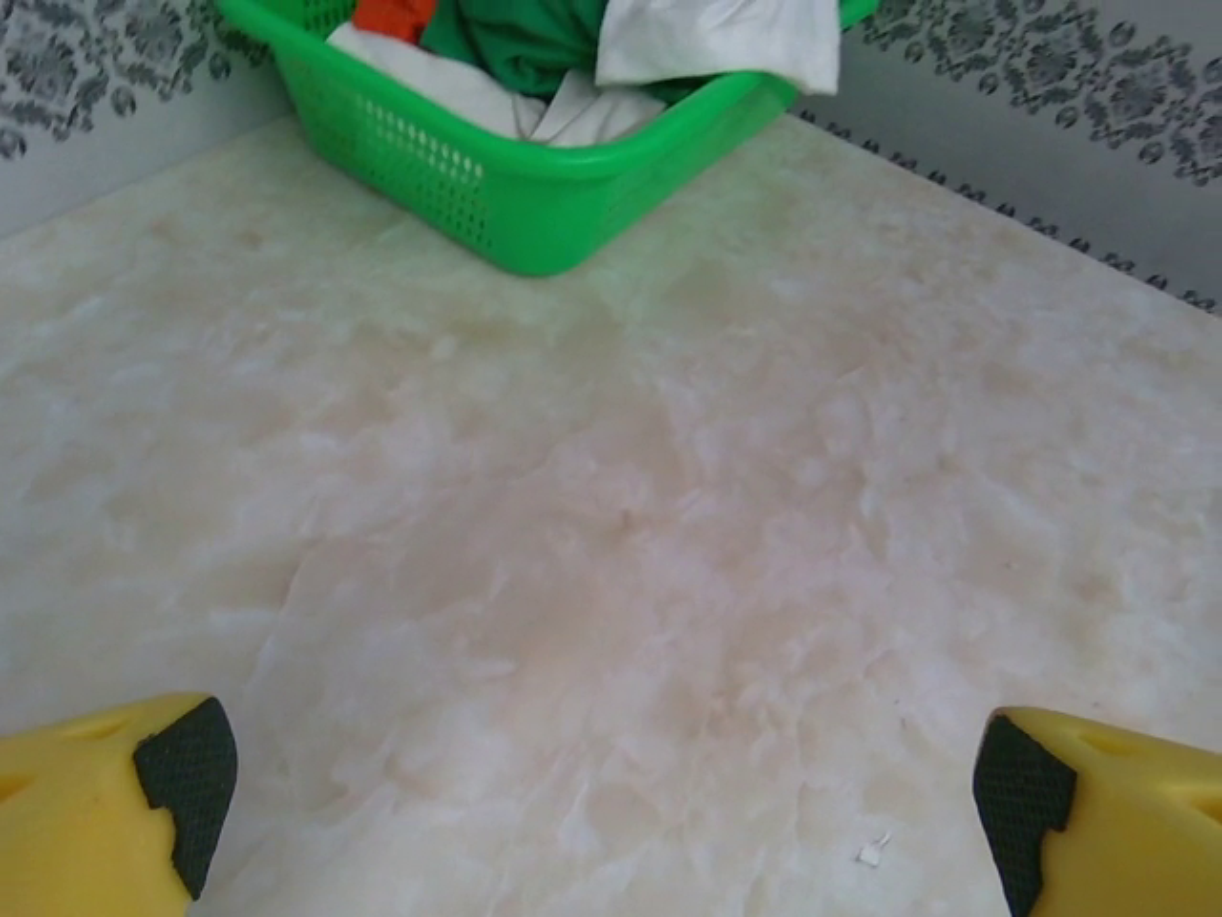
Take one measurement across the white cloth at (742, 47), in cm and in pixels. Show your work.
Real size ≈ 12.9 cm
Edges: (598, 47), (839, 47)
Size in the image = 839 − 598 = 241 px
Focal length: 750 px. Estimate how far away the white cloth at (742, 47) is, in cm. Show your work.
Distance from the camera = focal length × real size / size in the image = 750 × 12.9 / 241 = 40.1 cm
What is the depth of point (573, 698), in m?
0.28
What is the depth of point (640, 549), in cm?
32.0
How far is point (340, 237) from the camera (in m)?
0.41
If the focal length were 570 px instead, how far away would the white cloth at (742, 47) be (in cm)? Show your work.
Distance from the camera = focal length × real size / size in the image = 570 × 12.9 / 241 = 30.5 cm
